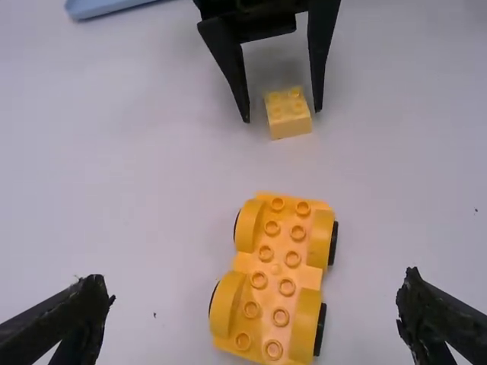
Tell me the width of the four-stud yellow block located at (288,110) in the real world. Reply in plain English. A grasp on the four-stud yellow block located at (288,110) requires a jaw opening of about 3.1 centimeters.
